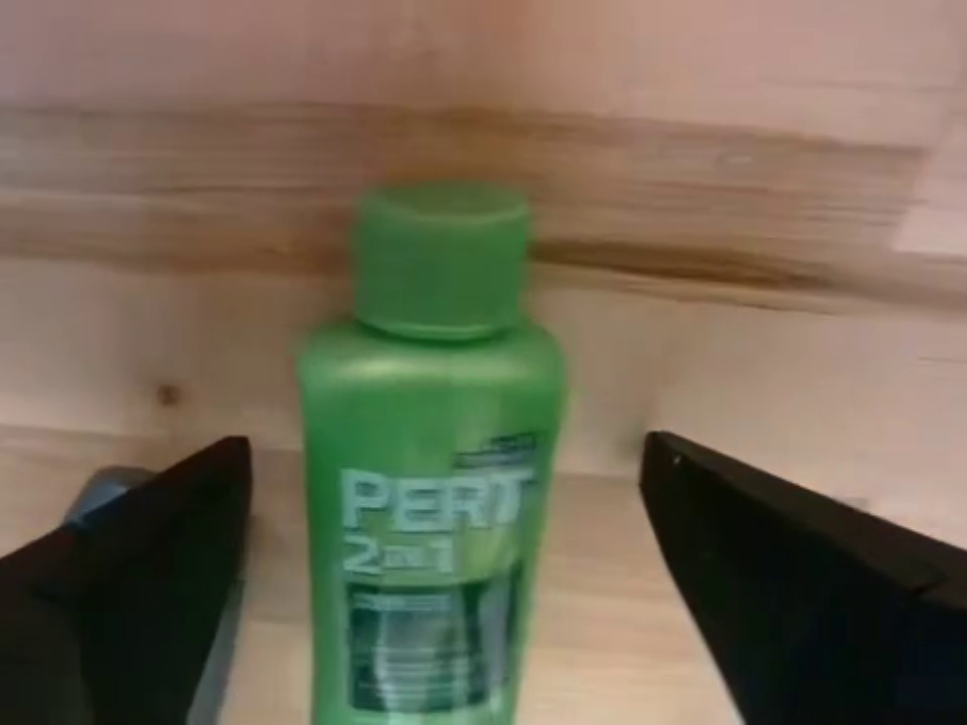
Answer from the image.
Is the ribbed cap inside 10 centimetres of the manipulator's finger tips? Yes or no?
yes

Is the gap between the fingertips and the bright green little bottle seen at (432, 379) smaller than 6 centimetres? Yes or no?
yes

